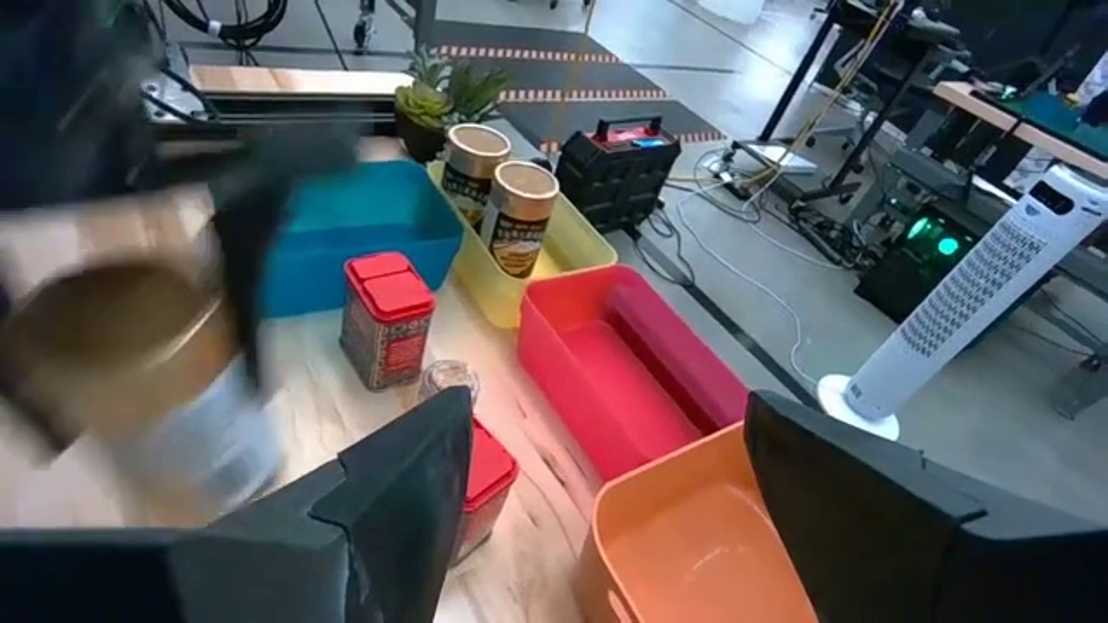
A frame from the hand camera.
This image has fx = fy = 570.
If the robot picked up the red lid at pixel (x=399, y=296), it would carry it to the orange tray at pixel (x=682, y=563) by moving it to the right in the frame.
The red tray at pixel (x=644, y=391), as compared with the red lid, is found further to the right in the image.
In image terms, the vertical direction the red lid must move to reach the orange tray at pixel (x=682, y=563) is down.
In image terms, the vertical direction the orange tray at pixel (x=682, y=563) must move to reach the red tray at pixel (x=644, y=391) is up.
